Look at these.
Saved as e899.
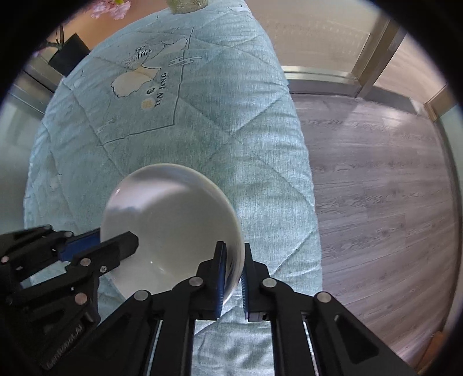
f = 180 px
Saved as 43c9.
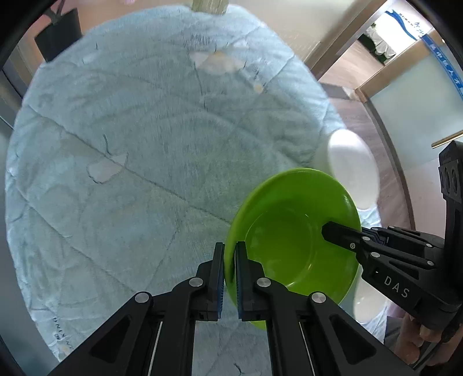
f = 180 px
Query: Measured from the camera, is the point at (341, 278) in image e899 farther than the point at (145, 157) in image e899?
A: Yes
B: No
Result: A: Yes
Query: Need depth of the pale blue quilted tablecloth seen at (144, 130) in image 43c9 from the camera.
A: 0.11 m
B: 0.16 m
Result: B: 0.16 m
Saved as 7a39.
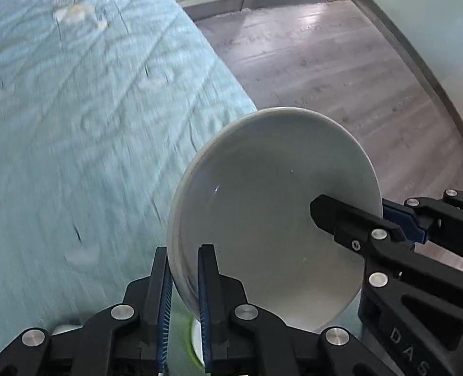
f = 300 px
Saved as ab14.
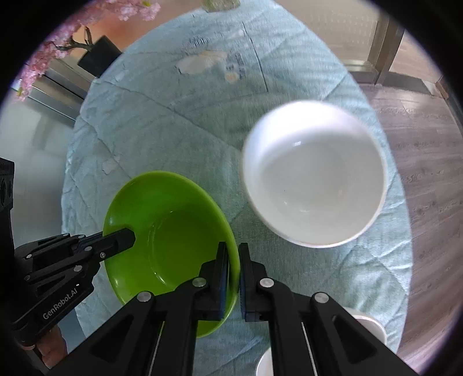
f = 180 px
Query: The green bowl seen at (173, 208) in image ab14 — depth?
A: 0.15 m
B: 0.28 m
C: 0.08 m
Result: A: 0.15 m
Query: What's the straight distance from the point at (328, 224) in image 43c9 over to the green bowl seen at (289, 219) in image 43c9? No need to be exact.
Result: 0.04 m
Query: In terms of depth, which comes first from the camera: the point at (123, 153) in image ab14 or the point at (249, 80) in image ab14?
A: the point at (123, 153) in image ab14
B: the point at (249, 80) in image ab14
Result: B: the point at (249, 80) in image ab14
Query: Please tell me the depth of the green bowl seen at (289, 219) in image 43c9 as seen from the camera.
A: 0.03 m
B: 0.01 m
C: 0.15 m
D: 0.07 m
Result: C: 0.15 m
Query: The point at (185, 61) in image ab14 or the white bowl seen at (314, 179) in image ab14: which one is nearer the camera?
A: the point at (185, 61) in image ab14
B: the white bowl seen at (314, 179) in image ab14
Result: B: the white bowl seen at (314, 179) in image ab14
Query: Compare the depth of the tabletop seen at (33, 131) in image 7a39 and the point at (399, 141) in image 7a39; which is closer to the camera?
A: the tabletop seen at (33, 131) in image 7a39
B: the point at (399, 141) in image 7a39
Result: A: the tabletop seen at (33, 131) in image 7a39
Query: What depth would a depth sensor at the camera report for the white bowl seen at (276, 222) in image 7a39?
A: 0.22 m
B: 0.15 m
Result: B: 0.15 m
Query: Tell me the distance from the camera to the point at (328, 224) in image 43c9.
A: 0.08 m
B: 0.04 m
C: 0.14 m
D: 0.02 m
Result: C: 0.14 m
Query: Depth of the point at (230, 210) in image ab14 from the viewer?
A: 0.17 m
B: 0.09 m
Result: A: 0.17 m
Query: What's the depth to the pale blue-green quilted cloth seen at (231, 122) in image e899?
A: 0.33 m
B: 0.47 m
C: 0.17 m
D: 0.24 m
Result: C: 0.17 m
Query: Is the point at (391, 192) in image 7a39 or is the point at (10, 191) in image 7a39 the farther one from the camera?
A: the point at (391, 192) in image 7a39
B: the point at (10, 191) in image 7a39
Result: A: the point at (391, 192) in image 7a39
